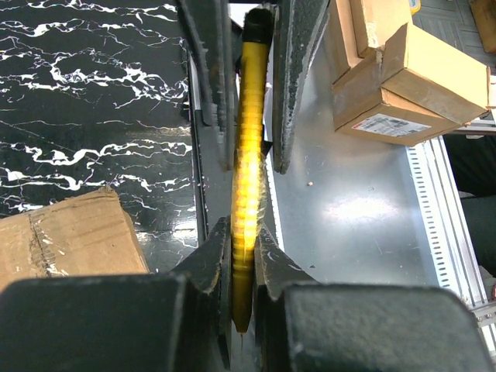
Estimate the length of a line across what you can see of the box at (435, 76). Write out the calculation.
Physical span ≈ 10.3 cm
Edge pixels: (422, 105), (451, 46)
Span in pixels = √((451 - 422)² + (105 - 46)²) = 66 px
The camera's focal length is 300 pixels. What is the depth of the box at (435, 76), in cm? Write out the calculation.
Depth = focal length × physical span / span in pixels = 300 × 10.3 / 66 = 46.8 cm
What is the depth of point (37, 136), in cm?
44.7
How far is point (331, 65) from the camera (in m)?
0.65
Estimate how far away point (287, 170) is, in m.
0.57
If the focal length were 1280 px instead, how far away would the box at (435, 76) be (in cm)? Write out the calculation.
Depth = focal length × physical span / span in pixels = 1280 × 10.3 / 66 = 199.8 cm
